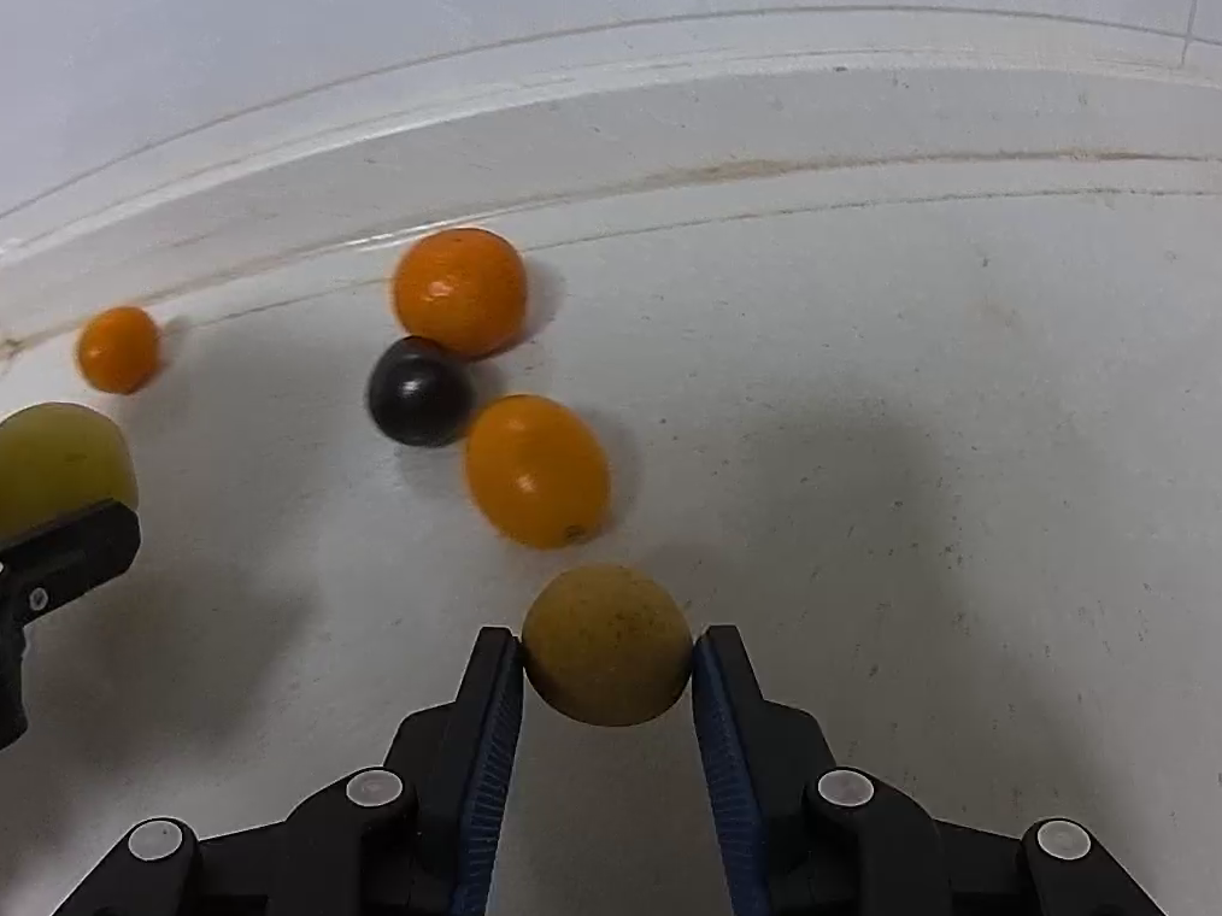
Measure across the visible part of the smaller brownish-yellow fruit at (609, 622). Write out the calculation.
Actual size ~ 2.7 cm
Edge pixels: (593, 724), (619, 566)
Size in the image = sqrt((619 - 593)**2 + (724 - 566)**2) = 160 px
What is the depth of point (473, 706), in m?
0.090
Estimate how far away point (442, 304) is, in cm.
19.8
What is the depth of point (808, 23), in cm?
23.7
